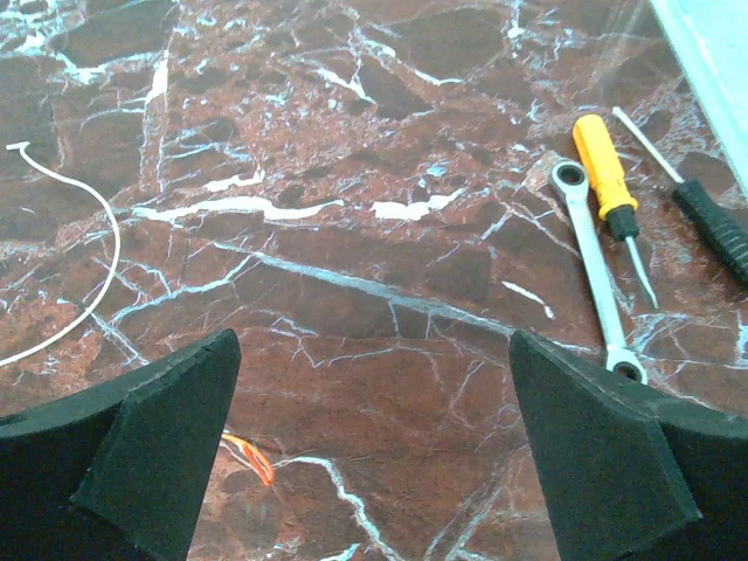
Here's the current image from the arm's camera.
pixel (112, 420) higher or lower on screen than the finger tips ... lower
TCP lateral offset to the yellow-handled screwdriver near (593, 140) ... right: 5.3 inches
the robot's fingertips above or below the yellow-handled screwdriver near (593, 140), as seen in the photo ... below
